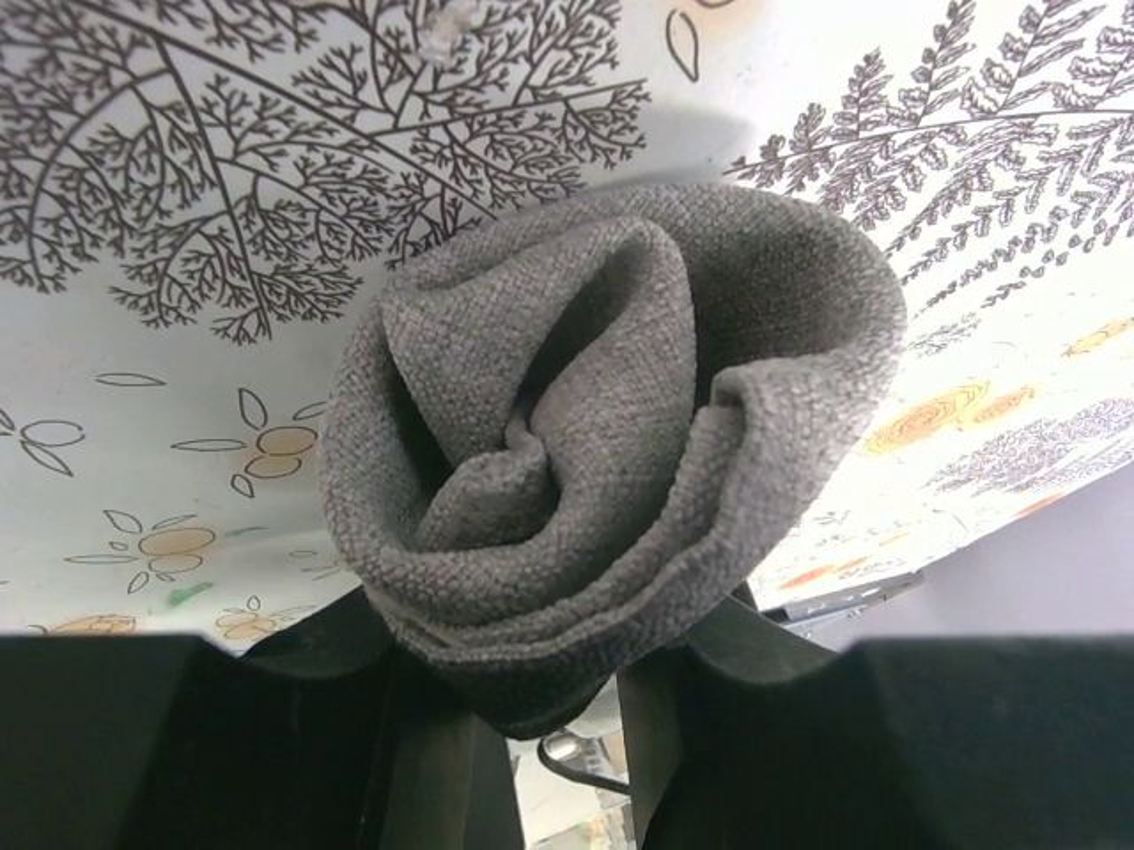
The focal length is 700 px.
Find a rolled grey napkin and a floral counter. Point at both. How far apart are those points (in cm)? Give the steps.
Rolled grey napkin: at (603, 445), depth ≈ 7.7 cm
Floral counter: at (215, 177), depth ≈ 7.0 cm
Gap across the image ≈ 4.8 cm
Depth gap = 7.7 - 7.0 = 0.7 cm
Distance = √(gap across the image² + depth gap²) = √(4.8² + 0.7²) = 4.9 cm
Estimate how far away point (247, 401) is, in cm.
10.1
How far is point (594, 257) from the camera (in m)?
0.081
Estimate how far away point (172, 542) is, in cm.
12.9
